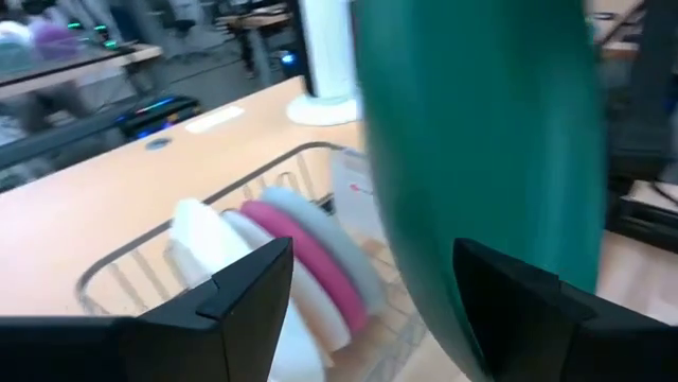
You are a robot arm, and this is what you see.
[request] Tell me which of point (264,103) and point (122,262) is more distant from the lens.
A: point (264,103)
B: point (122,262)
[reply] A
[request] Tell me which of point (122,311) and point (549,295) is more distant from the lens.
A: point (122,311)
B: point (549,295)
[reply] A
[request] Tell me which of point (468,274) and point (548,335) is more distant from the lens.
A: point (548,335)
B: point (468,274)
[reply] B
[request] Tell me how far into the scene point (254,159) sits, measured from the camera.
A: 180.0 centimetres
B: 87.4 centimetres
[reply] B
[request] Now find how far point (254,159) is from point (122,262).
A: 167.9 centimetres
B: 80.2 centimetres
C: 38.3 centimetres
D: 351.7 centimetres
[reply] C
[request] Find the real distance, not the image one, between point (548,335) and point (122,311).
A: 60.4 centimetres
B: 35.7 centimetres
[reply] A
